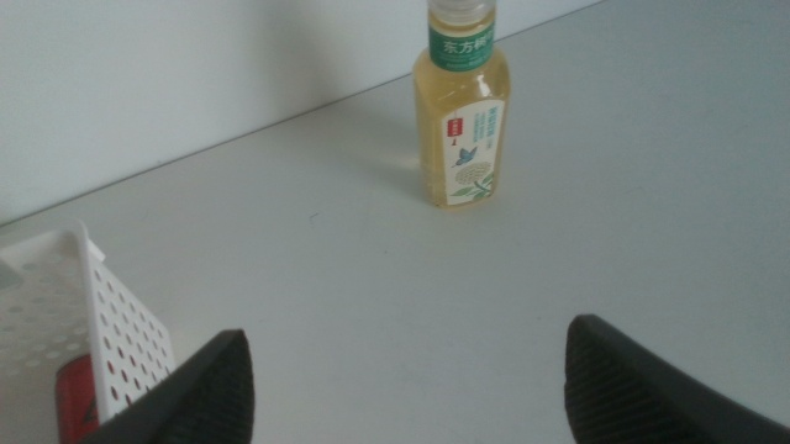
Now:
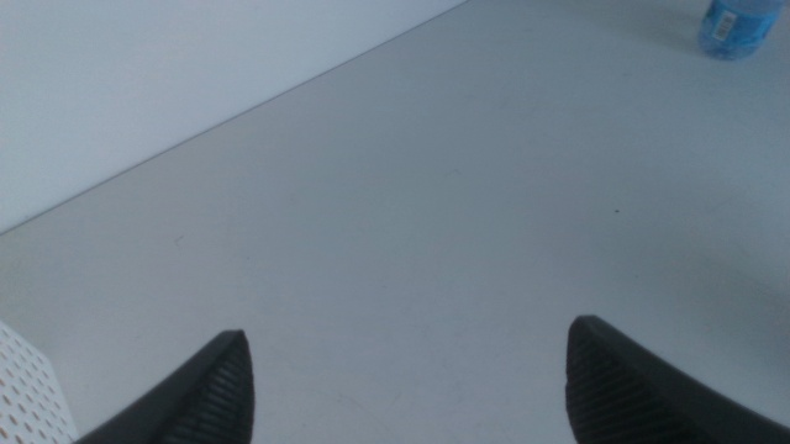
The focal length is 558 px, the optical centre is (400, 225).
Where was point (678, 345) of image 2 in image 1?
out of view
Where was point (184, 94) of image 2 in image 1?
[343, 48]
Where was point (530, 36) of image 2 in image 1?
[749, 23]
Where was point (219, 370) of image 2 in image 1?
on the gripper
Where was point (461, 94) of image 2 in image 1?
[656, 84]
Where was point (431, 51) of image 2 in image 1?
[623, 26]
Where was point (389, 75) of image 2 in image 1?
[569, 50]
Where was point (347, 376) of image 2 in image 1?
[493, 410]
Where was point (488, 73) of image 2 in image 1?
[693, 62]
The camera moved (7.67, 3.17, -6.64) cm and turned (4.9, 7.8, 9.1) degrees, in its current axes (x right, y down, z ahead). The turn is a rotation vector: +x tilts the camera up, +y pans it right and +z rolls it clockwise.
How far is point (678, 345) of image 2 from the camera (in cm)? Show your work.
In image 1: out of view, so can't triangulate
Depth ~ 43.6 cm
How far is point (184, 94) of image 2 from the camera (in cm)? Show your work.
In image 1: (343, 48)
Lens distortion: small
Without the rotation = (343, 48) rotated by (-4.9, -7.8, -9.1) degrees = (243, 112)
Shift in x = 243 - 184 = 59 px
Pixels from centre = 243 - 400 = -157 px
Depth = (focal length * move right - pixels from centre * move ahead) / shift = (558 * 7.67 - (-157) * (-6.64)) / 59 = (4279.86 - 1042.48) / 59 = 3237.38 / 59 = 54.9 cm
